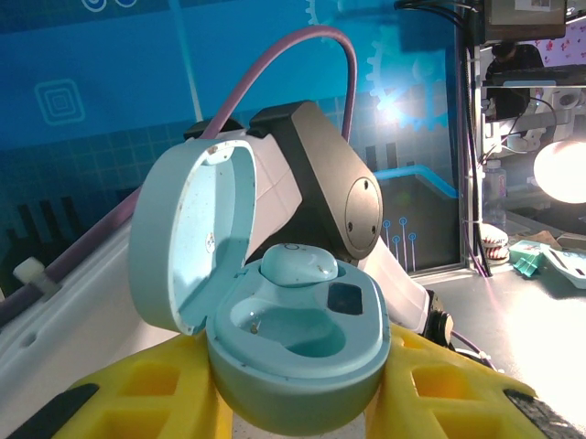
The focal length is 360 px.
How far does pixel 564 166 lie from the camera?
2.265ft

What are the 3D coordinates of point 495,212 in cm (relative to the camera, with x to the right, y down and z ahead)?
(49.0, -1.5, 85.6)

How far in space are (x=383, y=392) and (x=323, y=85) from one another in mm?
680

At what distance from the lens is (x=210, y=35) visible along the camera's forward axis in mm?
641

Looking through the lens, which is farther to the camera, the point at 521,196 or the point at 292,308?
the point at 521,196

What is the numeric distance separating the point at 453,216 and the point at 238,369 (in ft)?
2.613

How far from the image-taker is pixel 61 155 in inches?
26.58

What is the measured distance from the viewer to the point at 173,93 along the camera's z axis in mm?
663

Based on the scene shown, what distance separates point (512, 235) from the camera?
2.933 feet

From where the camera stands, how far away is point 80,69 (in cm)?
63.8

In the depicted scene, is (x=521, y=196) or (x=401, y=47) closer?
(x=401, y=47)

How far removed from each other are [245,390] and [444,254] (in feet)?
2.651

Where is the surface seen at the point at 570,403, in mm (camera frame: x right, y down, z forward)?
(335, 223, 426)

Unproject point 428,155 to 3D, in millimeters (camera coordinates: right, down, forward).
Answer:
(283, -131, 738)

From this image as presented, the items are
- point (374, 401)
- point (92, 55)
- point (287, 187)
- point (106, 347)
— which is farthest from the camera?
point (92, 55)

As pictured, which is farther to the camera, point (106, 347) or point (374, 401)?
point (106, 347)

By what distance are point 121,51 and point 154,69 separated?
0.063 m

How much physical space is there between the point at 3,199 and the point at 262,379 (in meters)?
0.838

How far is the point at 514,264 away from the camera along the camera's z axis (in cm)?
74.8

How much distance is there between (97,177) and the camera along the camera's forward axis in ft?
2.269

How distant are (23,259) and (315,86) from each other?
68.6cm

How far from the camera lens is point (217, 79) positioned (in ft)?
2.177

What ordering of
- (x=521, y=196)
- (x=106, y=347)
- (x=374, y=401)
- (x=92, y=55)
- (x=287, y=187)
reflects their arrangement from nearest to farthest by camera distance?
(x=374, y=401)
(x=106, y=347)
(x=287, y=187)
(x=92, y=55)
(x=521, y=196)
